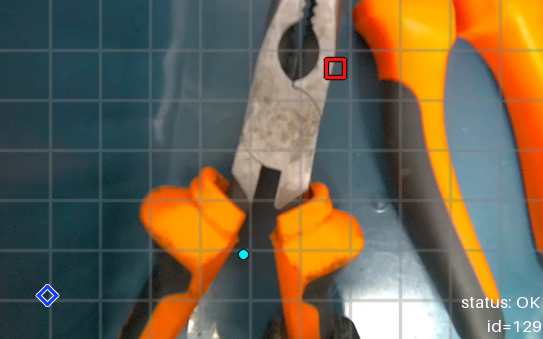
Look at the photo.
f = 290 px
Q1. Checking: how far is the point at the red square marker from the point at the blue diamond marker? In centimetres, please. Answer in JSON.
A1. {"value_cm": 8.6}

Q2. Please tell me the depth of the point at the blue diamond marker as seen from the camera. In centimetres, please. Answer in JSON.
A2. {"value_cm": 7.2}

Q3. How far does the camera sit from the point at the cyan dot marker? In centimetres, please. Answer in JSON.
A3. {"value_cm": 9.3}

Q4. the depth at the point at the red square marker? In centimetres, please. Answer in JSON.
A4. {"value_cm": 8.3}

